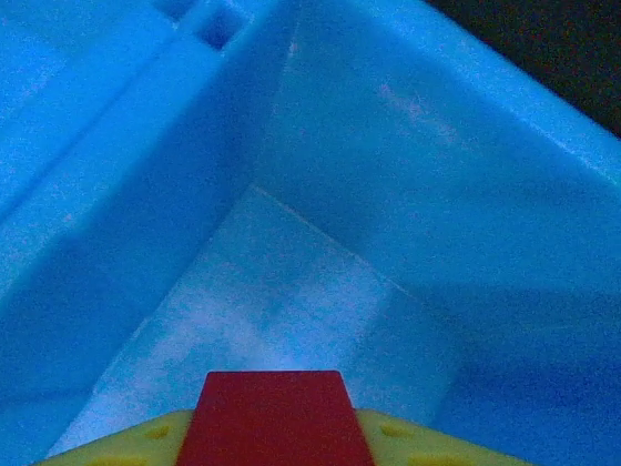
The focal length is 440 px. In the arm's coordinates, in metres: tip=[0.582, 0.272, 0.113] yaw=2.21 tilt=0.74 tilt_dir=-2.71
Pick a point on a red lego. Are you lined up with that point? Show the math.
Red lego: at (274, 445)
Spot straight below the gripper: (274, 432)
Error right in the image ≈ -0.004 m
Error up in the image ≈ -0.001 m
Image right, in the arm's axes = (cos(yaw), sin(yaw)) = (cos(2.21), sin(2.21)) = (-0.597, 0.803)
Image up, in the arm's axes = (-sin(yaw), cos(yaw)) = (-0.803, -0.597)
Move = error right × image right + error up × image up = -0.004 × (-0.597, 0.803) + (-0.001) × (-0.803, -0.597) = (0.003, -0.003) m
Goal = tip + move = (0.582, 0.272) + (0.003, -0.003) = (0.585, 0.269) m
Length of the move = √(0.003² + (-0.003)²) = 0.004 m
Lined up (within 0.02 m)? 0.004 < 0.02, so yes
